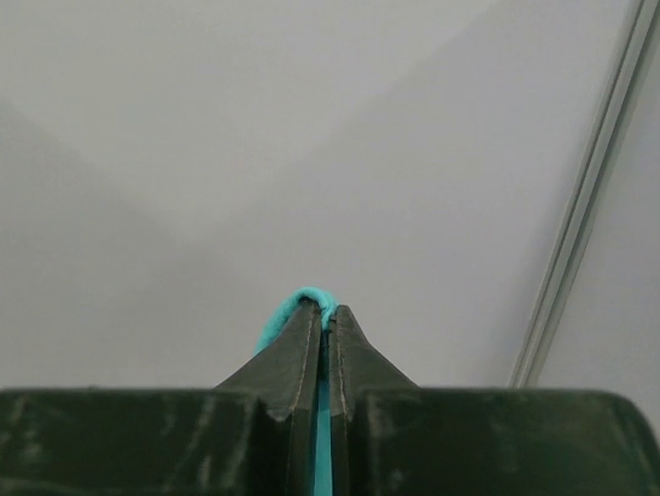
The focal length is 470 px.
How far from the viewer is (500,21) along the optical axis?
1.760 feet

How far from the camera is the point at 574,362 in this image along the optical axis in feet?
2.157

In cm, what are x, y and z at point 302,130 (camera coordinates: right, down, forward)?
(-3.5, -14.7, 59.9)

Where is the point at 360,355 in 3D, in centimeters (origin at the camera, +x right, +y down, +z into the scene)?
(0.6, 2.2, 9.8)

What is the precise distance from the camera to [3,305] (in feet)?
2.368

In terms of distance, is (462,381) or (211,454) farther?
(462,381)

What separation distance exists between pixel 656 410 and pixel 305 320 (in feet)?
1.827

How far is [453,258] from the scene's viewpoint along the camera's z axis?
2.266ft

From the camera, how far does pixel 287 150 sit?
2.007 feet

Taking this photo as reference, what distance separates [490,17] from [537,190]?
231 mm

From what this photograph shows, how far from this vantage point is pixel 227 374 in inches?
31.19

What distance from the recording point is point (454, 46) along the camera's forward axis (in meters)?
0.550

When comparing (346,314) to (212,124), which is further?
(212,124)

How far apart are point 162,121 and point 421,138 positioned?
0.327 m

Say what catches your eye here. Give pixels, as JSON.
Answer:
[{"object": "cloth", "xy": [322, 298]}]

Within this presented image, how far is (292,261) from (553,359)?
1.388 ft

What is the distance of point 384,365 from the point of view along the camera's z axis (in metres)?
0.094

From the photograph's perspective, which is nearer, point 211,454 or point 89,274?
point 211,454
